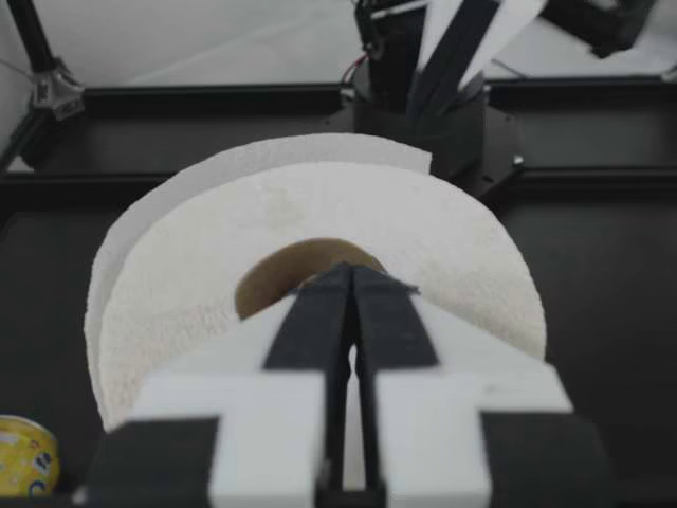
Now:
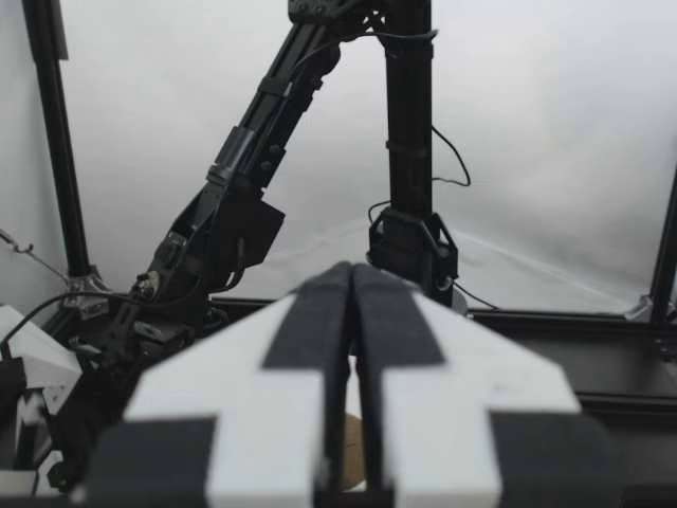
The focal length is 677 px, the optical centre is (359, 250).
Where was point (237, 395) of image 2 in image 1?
on the gripper
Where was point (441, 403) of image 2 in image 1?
on the gripper
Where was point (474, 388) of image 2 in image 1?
on the gripper
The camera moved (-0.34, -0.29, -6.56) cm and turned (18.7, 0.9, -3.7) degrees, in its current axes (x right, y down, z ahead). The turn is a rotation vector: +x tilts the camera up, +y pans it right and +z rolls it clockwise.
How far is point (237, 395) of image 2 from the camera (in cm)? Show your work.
Match in image 1: it moves with the camera, so can't triangulate
Estimated depth ≈ 6.7 cm
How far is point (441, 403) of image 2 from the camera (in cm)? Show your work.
Match in image 1: it moves with the camera, so can't triangulate
Estimated depth ≈ 6.6 cm
